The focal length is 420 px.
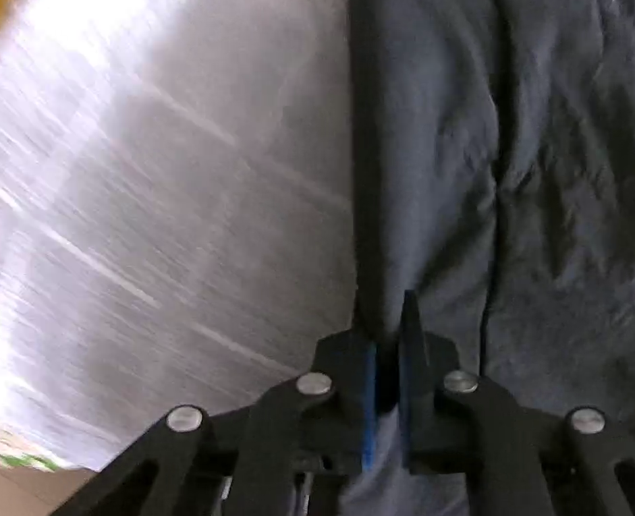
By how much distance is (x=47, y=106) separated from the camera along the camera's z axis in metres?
0.147

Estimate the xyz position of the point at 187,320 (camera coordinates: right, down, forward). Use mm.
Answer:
(-56, 28, 172)

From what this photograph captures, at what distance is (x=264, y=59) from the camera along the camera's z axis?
0.173 meters

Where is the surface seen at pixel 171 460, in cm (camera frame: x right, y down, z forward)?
(-2.8, 3.7, 6.6)

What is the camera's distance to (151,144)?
163 millimetres

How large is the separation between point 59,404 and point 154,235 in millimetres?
95

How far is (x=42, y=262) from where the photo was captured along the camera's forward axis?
0.154m

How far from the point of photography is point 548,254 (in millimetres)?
184

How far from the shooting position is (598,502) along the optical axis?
0.046 metres

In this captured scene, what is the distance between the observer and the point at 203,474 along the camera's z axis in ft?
0.224

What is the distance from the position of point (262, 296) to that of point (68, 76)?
131mm

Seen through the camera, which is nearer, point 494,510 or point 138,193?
point 494,510

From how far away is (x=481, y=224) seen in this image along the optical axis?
177mm

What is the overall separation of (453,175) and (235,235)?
0.320ft

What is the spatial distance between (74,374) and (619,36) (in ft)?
1.227

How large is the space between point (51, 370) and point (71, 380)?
11 mm

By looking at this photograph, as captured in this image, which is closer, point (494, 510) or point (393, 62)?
point (494, 510)

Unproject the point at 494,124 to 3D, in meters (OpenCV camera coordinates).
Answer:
(0.083, -0.063, 0.177)

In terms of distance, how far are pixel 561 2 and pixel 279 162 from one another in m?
0.202

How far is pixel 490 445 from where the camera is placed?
2.47 inches
